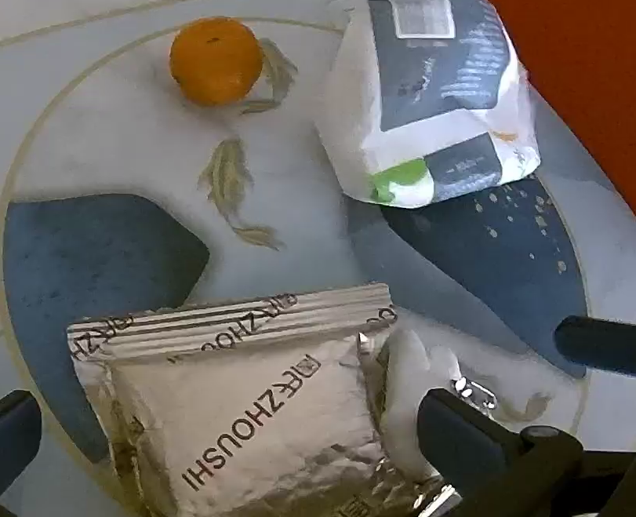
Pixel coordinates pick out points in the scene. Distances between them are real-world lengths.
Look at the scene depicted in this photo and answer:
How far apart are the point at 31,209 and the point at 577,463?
0.597 ft

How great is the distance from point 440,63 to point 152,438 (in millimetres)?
168

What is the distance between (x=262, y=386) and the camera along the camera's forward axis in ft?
0.47

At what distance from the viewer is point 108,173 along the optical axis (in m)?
0.20

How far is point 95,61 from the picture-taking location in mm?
230

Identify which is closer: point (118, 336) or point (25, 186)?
point (118, 336)

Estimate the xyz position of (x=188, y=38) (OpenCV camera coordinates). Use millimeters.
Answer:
(-49, -87, 217)

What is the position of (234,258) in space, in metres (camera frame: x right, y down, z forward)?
(-0.029, 0.000, 0.206)

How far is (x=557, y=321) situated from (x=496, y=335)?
3.7 centimetres

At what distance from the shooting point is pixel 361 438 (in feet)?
0.47

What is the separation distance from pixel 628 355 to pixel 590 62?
189 mm

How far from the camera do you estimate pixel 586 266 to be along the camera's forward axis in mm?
269

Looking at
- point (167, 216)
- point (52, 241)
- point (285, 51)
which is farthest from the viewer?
point (285, 51)

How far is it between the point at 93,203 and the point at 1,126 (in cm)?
5.2

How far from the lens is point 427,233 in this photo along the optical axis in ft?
0.79

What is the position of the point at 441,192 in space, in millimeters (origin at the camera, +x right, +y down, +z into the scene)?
(49, -25, 227)

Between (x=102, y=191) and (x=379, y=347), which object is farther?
(x=102, y=191)

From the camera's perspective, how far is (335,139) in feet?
0.68

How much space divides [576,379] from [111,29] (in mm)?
257

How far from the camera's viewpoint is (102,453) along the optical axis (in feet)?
0.52

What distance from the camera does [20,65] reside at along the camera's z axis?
8.49 inches

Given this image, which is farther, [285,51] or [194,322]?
[285,51]

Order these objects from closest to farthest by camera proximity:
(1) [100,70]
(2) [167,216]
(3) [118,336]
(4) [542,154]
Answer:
(3) [118,336] < (2) [167,216] < (1) [100,70] < (4) [542,154]
